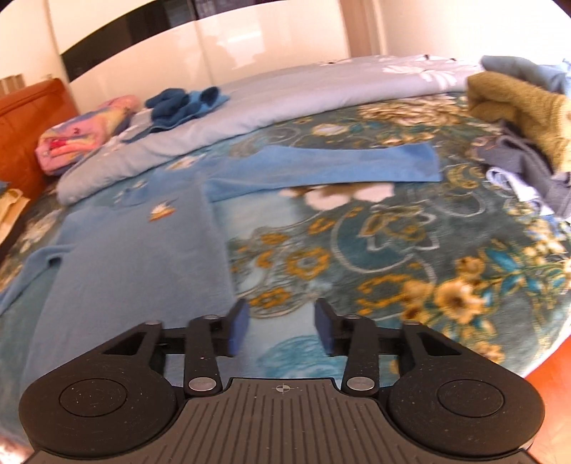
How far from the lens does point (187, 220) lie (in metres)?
0.342

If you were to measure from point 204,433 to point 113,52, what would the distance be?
218.8 centimetres

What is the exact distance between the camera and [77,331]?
0.228 metres

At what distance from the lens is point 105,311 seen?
24.4cm

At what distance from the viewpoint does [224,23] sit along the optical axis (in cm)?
132.6

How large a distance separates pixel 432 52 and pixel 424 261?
2924 millimetres

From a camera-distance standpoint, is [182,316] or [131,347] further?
[182,316]

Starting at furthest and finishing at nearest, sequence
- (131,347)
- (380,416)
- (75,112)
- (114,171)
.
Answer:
1. (75,112)
2. (114,171)
3. (131,347)
4. (380,416)

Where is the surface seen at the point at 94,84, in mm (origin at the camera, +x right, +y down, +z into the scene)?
(-1377, -1173, 1324)

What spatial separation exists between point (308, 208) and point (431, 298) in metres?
0.166

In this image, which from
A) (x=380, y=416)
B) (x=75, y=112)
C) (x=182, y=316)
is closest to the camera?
(x=380, y=416)

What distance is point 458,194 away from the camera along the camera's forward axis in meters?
0.256

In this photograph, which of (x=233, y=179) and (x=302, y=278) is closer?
(x=302, y=278)

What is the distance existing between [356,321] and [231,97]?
0.887m

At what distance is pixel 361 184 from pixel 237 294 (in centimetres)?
19.6

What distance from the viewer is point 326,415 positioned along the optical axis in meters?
0.047

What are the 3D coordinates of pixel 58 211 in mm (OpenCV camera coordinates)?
(-688, -101, 603)

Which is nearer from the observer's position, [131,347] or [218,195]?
[131,347]

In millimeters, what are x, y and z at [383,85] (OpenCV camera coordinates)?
(256, -406, 559)

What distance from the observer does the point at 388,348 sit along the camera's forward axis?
0.084 m

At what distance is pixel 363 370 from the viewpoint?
62mm

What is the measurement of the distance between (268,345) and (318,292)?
0.059 metres

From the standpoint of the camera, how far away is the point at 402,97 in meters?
0.574
